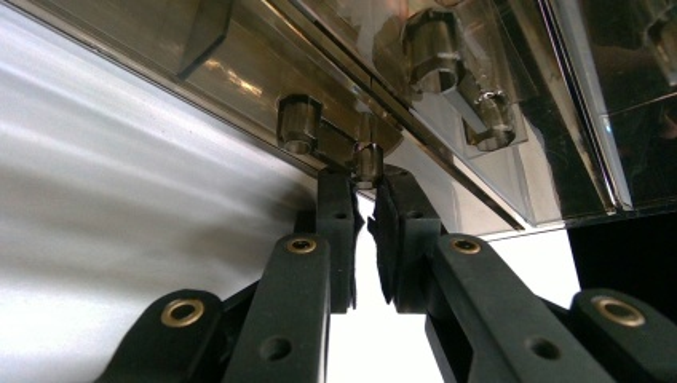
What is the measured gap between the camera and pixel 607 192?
0.119 m

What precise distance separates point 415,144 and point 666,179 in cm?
9.1

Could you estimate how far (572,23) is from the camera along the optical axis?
0.198 ft

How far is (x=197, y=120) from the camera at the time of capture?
0.080 metres

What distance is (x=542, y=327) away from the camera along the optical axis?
51 millimetres

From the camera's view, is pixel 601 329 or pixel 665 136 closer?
pixel 601 329

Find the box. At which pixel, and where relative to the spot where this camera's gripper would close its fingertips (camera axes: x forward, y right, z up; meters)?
(494,88), offset (-0.039, 0.023, 0.029)

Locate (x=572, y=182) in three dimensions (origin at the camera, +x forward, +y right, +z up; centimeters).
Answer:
(11.5, 7.9, 0.3)

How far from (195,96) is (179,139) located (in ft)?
0.041

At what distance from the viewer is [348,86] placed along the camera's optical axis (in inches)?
2.82

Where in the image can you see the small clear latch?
(364, 157)

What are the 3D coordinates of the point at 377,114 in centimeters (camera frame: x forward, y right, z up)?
(7.6, 0.9, 1.7)

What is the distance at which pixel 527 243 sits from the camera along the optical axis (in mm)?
295

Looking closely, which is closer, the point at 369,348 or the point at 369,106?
the point at 369,106

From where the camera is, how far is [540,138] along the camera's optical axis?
0.304ft

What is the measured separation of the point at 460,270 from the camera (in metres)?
0.063

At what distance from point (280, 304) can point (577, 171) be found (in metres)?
0.102

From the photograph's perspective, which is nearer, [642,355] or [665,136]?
[642,355]

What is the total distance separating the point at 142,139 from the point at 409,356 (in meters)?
0.113
